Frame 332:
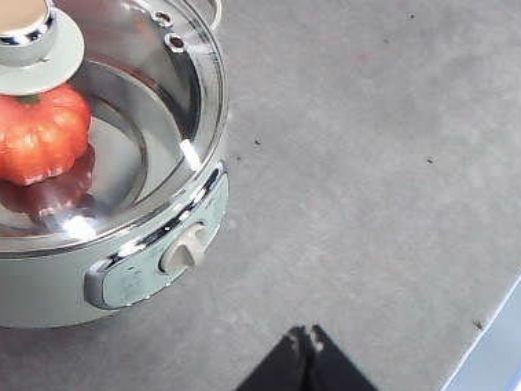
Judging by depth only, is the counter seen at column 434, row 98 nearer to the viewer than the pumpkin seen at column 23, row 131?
Nope.
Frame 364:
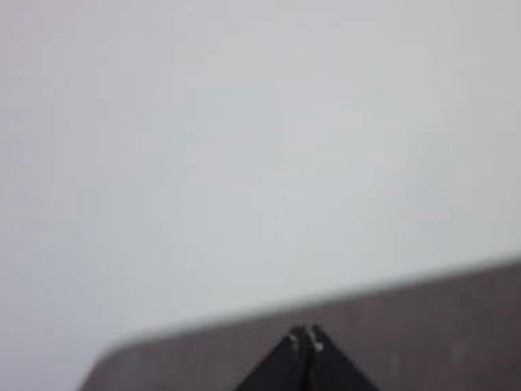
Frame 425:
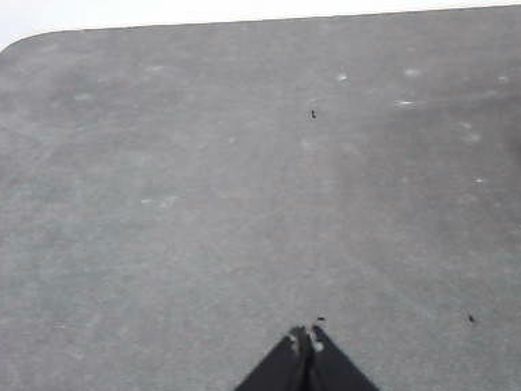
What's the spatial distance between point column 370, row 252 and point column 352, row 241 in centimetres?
1.4
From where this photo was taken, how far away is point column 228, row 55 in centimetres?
65.5
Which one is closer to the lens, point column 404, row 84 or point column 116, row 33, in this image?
point column 404, row 84
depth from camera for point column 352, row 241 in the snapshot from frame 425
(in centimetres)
36.2
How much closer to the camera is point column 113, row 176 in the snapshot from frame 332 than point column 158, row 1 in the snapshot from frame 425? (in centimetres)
28.0
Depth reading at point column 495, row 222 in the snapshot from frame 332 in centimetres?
55.8
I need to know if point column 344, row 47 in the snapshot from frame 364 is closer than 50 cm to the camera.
Nope.
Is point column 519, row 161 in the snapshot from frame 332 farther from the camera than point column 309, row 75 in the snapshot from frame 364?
Nope.
